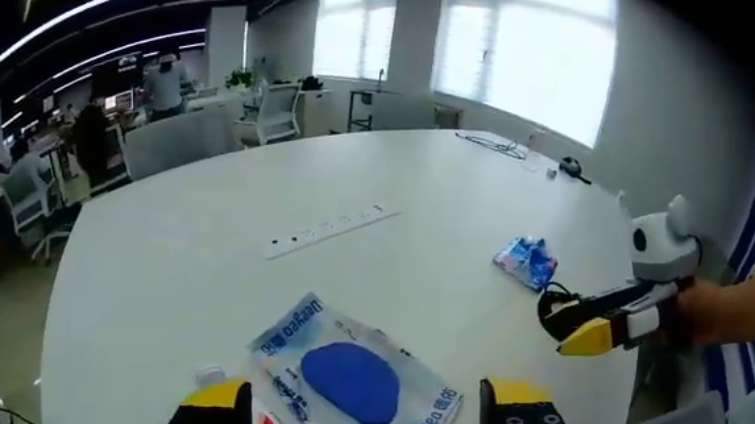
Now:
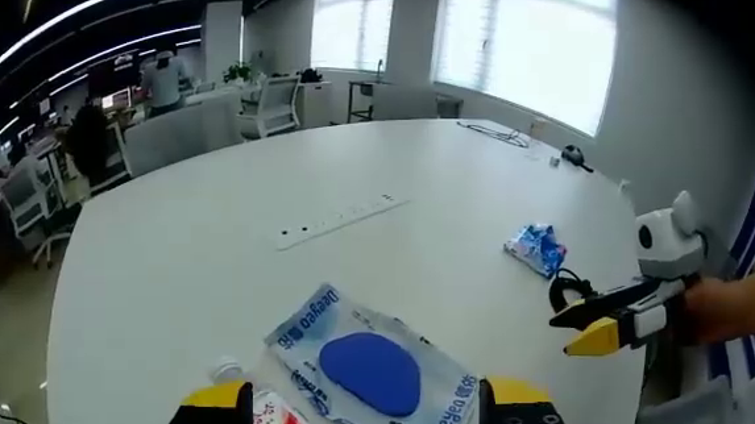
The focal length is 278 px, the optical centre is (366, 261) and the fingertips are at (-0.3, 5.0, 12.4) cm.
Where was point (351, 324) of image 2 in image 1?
[333, 334]
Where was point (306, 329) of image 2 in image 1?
[288, 337]
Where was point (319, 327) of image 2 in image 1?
[302, 335]
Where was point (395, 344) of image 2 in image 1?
[375, 355]
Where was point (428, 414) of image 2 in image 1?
out of view
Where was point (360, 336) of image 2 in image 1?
[341, 346]
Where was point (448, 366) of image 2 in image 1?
[428, 378]
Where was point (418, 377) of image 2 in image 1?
[397, 388]
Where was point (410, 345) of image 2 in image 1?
[390, 356]
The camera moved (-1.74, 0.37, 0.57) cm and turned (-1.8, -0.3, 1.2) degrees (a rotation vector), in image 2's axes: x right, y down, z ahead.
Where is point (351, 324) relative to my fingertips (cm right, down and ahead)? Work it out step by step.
Match in image 1: (333, 334)
Lens distortion: small
Without the rotation = (333, 334) rotated by (1.8, 0.3, -1.2) degrees = (336, 325)
Disparity in x = 336 - 351 = -15 px
Pixels from centre = 336 - 366 = -30 px
Depth = (focal length · move right - pixels from centre · move ahead) / disparity = (278 · (-1.74) - (-30) · 0.57) / (-15) = (-483.72 - (-17.1)) / (-15) = -466.62 / (-15) = 31.1 cm
Right of the camera ≈ -1.8 cm
Down from the camera ≈ 7.2 cm
Offset = (right, down, depth) - fingertips = (-1.8, 7.2, 31.1) - (-0.3, 5.0, 12.4) = (-1.5, 2.2, 18.7) cm
Between the fingers? no
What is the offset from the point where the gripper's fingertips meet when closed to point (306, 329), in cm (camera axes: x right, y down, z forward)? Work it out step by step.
Match in image 1: (288, 337)
Lens distortion: too large to triangulate
Depth by eye ≈ 28.5 cm
Right of the camera ≈ -6.4 cm
Down from the camera ≈ 7.3 cm
Offset = (right, down, depth) - fingertips = (-6.4, 7.3, 28.5) - (-0.3, 5.0, 12.4) = (-6.1, 2.3, 16.1) cm
Between the fingers? no
